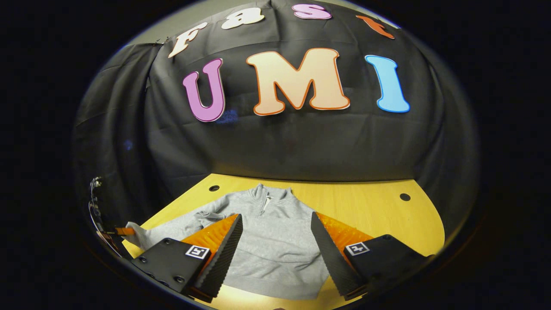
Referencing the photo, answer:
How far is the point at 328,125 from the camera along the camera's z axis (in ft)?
1.728

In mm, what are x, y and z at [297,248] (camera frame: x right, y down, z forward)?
(47, 230, 250)

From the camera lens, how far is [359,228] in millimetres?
313

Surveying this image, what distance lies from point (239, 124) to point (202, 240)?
56.0 centimetres

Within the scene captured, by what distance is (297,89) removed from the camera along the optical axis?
1.592ft

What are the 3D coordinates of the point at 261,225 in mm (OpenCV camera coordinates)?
(-41, 208, 339)

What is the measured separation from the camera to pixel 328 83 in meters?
0.461

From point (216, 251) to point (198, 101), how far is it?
703mm

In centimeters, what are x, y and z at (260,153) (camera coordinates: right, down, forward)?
(-7.1, -2.6, 62.4)

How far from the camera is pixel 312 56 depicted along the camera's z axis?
417 millimetres

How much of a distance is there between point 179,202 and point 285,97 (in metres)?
0.695

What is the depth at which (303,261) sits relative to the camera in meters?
0.211

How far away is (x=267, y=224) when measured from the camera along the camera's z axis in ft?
1.131

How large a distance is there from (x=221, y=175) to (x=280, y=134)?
1.395 feet

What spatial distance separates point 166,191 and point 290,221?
95.9cm

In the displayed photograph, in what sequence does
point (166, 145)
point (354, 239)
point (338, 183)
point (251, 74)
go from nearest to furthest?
point (354, 239) < point (251, 74) < point (338, 183) < point (166, 145)

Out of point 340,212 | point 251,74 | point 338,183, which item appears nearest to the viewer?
point 340,212

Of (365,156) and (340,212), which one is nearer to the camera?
(340,212)

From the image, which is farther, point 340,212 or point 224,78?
point 224,78

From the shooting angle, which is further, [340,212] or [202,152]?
[202,152]

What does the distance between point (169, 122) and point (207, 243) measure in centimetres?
86.2

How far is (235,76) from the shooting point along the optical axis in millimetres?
481

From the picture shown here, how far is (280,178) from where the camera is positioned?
0.657m
